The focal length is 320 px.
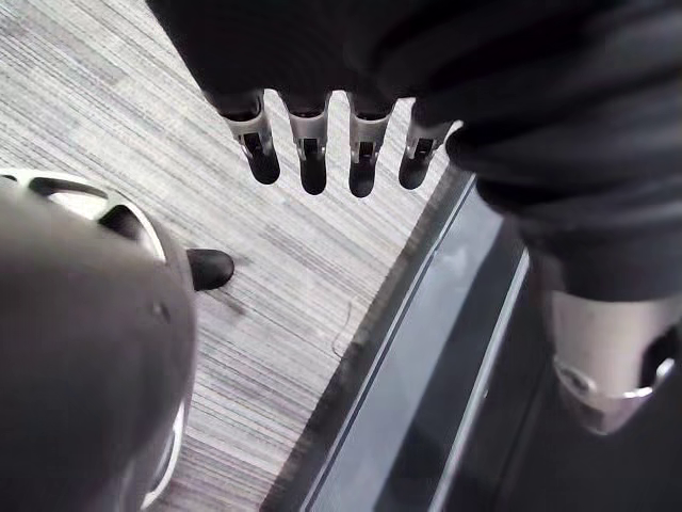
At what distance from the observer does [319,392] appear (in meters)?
0.610

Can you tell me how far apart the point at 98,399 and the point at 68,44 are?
62.9 centimetres

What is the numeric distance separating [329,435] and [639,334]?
50.1 cm

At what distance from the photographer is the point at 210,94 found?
0.091 m

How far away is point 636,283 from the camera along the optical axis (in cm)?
6.4

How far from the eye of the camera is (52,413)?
0.114 m

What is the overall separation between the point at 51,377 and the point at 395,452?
0.496 meters

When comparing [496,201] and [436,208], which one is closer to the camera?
[496,201]

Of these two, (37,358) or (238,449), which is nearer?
(37,358)

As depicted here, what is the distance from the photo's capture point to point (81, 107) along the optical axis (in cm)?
49.7

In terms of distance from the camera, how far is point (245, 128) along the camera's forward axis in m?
0.123

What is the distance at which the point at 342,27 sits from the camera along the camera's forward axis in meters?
0.062

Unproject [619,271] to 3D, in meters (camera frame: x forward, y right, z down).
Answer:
(0.064, 0.052, 0.001)

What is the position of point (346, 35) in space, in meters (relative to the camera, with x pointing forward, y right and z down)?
(0.063, -0.001, -0.044)

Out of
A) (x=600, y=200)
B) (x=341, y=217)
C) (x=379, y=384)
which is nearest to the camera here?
(x=600, y=200)

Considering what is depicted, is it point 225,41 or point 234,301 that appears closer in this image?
point 225,41

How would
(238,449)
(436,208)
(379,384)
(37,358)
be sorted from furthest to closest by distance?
(436,208)
(238,449)
(379,384)
(37,358)

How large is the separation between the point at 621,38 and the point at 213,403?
2.030 feet

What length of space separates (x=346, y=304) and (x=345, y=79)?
581mm

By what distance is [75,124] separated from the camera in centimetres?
49.2

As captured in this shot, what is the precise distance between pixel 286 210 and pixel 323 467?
0.424 meters

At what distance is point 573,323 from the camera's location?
0.256 feet

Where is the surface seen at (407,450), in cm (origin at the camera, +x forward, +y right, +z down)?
(51.4, 8.8, 29.1)
